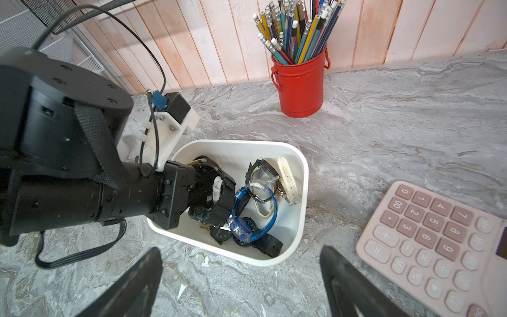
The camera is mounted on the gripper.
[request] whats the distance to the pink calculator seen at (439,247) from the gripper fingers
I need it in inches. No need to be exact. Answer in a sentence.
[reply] I'd put it at 9 inches.
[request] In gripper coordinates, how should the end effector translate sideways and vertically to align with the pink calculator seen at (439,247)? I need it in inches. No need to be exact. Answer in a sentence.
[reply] Move 8 inches to the right and 3 inches down.
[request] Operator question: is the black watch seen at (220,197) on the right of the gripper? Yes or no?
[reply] no
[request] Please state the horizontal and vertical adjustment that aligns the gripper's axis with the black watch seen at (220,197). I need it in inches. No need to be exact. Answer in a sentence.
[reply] The alignment correction needed for the black watch seen at (220,197) in the gripper's own frame is 1 inch to the left and 3 inches down.
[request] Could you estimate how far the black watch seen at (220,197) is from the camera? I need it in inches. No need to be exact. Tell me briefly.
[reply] Depth: 10 inches.
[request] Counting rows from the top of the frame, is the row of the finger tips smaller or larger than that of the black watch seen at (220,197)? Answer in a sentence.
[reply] The row number is larger for the finger tips.
